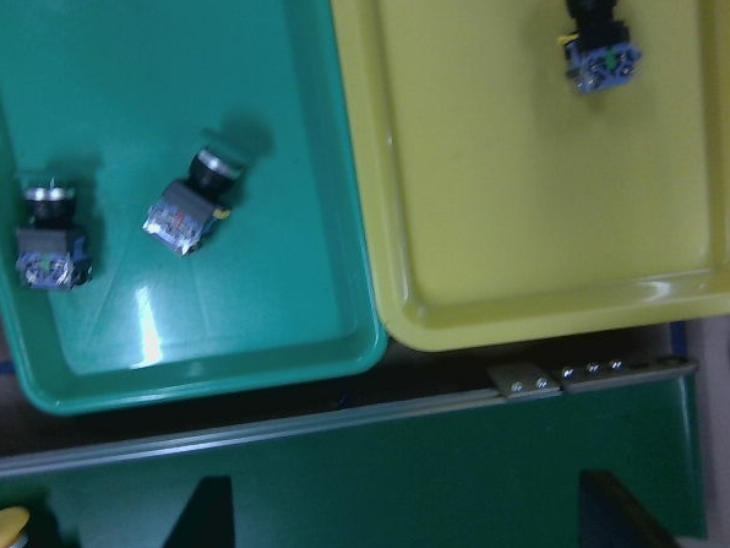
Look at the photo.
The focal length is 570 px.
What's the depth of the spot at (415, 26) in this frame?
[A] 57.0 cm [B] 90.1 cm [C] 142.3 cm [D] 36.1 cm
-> D
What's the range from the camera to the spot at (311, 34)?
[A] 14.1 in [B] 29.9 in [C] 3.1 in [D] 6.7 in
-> A
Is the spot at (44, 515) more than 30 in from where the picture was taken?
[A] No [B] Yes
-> A
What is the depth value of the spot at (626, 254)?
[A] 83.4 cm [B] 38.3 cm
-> B
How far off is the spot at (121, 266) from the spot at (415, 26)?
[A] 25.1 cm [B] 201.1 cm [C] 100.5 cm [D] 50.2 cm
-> A
